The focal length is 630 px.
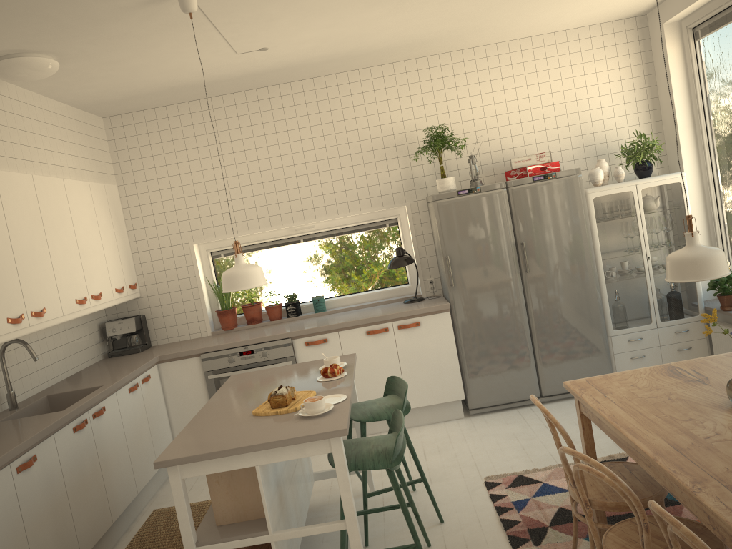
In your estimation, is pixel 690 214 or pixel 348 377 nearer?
pixel 348 377

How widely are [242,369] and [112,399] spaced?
3.49 ft

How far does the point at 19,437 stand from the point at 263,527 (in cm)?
135

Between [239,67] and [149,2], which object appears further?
[239,67]

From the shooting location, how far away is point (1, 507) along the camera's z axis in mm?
2795

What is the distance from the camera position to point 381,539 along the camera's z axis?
3.34 meters

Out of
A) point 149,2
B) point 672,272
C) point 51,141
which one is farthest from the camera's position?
point 51,141

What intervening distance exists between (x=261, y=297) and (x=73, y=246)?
1689 millimetres

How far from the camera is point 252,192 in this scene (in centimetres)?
534

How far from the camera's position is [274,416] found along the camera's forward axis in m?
2.88

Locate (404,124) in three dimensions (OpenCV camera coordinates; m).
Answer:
(0.32, -1.21, 5.28)

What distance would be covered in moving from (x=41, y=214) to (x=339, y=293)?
8.08 feet

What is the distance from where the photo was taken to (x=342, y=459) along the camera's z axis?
2579 millimetres

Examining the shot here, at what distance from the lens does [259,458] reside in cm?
259

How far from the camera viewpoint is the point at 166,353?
16.1 feet

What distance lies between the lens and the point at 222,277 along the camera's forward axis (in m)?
3.10

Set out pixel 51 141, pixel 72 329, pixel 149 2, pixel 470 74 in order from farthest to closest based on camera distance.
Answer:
pixel 470 74, pixel 72 329, pixel 51 141, pixel 149 2

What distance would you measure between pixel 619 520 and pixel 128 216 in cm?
430

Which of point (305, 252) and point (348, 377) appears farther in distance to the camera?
point (305, 252)

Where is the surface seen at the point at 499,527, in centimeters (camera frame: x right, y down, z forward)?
(68, 132, 324)

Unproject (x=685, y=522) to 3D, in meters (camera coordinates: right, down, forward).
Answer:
(1.13, 0.89, 2.24)

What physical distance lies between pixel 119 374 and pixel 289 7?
8.64 feet

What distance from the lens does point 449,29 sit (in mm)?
4561
